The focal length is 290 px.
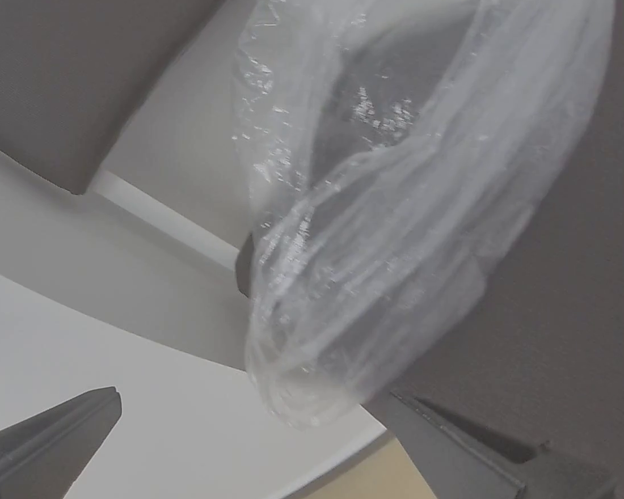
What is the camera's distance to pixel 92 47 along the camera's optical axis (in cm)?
18.0

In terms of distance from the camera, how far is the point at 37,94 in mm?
161

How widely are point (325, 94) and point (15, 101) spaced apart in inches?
10.22

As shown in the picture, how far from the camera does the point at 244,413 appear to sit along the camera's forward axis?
0.896 feet

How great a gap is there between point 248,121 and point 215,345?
0.605ft

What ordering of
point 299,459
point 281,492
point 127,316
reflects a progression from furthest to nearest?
point 281,492, point 299,459, point 127,316

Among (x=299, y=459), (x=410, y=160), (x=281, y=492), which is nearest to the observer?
(x=410, y=160)

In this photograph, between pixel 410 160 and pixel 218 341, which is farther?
pixel 218 341

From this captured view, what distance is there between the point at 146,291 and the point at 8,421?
0.639 feet

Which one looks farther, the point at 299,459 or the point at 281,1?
the point at 299,459

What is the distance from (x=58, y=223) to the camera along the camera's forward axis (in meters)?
0.188

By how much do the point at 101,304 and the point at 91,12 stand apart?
26.4 centimetres

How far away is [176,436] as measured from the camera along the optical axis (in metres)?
0.252

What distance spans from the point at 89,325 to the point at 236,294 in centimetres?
20.3

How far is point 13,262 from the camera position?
4.91 inches

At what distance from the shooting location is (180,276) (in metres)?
0.284

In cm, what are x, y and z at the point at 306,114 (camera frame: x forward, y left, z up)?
(18.0, 0.1, 8.7)

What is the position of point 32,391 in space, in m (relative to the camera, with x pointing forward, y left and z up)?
(0.153, 0.218, -0.118)

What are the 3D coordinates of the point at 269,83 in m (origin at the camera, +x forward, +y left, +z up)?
(0.179, 0.025, 0.111)

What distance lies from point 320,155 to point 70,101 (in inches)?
8.67

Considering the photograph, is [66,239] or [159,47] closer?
[66,239]

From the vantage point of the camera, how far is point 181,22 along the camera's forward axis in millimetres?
225

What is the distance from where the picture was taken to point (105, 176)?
0.233 meters
